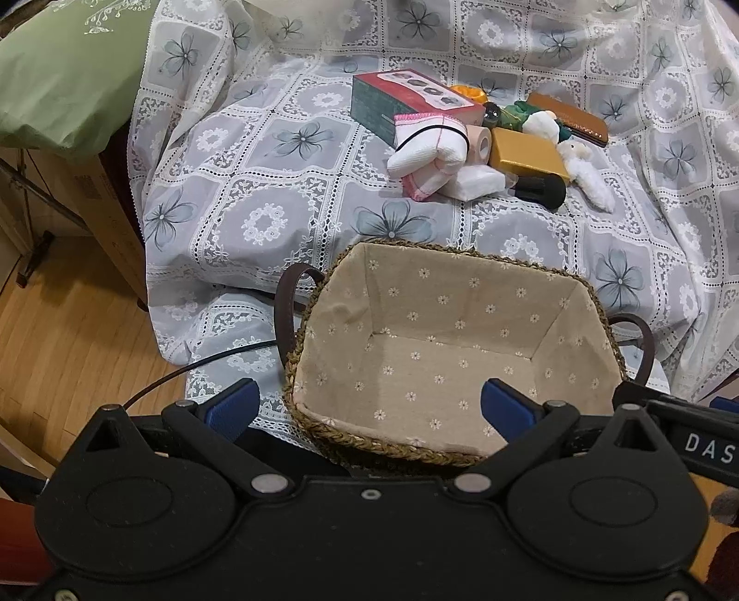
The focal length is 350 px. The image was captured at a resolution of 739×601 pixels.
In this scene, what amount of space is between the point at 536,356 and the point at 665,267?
0.210 meters

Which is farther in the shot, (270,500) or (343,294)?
(343,294)

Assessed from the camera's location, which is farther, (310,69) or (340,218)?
(310,69)

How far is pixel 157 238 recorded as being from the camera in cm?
31.2

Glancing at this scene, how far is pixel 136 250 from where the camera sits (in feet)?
1.908

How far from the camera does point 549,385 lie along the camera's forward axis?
29.2cm

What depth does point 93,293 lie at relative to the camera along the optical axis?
3.084 feet

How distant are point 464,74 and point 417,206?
0.391 m

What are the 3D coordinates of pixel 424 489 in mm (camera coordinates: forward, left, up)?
(59, -10, -36)

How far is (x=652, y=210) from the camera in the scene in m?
0.355

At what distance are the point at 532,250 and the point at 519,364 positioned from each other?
0.381 ft

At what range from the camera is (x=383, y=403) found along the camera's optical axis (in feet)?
0.965

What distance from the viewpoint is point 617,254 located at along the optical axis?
1.011ft

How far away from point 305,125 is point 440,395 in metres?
0.356

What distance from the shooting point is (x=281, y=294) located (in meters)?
0.219

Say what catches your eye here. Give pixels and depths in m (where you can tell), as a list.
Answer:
- white plush toy [584, 171]: 0.347 m
- woven basket [324, 295]: 0.261 m
- white tissue pack [475, 183]: 0.305 m
- gold box [525, 152]: 0.342 m
- green cushion [59, 70]
- black brush [540, 190]: 0.320 m

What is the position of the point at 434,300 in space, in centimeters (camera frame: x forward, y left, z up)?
(32.6, -6.0, 0.2)
